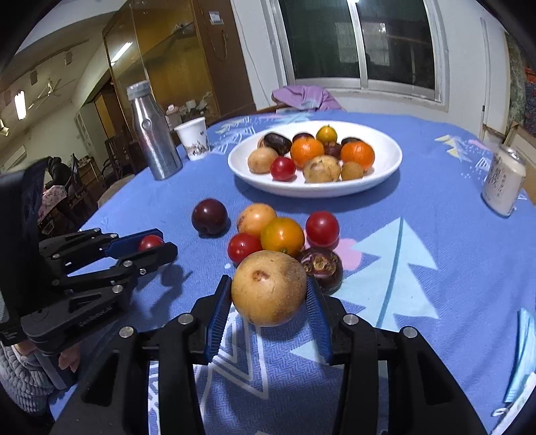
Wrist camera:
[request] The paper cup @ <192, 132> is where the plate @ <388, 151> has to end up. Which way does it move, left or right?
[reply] left
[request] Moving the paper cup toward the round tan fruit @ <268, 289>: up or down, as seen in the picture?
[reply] down
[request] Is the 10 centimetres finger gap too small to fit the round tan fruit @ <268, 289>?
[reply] no
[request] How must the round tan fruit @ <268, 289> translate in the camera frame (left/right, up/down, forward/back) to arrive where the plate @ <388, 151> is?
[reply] right 17.9 centimetres / up 14.6 centimetres / forward 15.8 centimetres
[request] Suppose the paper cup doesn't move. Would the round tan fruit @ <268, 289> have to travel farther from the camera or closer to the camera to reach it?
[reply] farther
